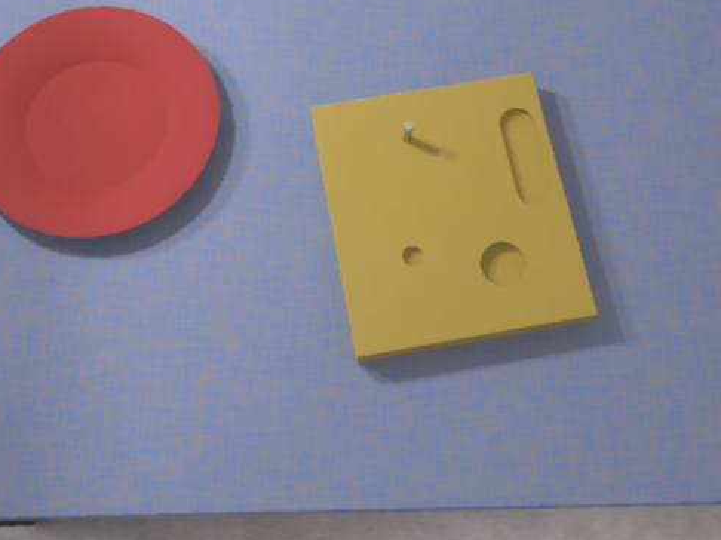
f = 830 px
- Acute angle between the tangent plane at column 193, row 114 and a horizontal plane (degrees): 13
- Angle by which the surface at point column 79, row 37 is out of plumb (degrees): 75
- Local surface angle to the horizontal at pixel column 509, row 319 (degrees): 0
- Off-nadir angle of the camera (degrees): 16
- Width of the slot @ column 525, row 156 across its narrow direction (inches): 1
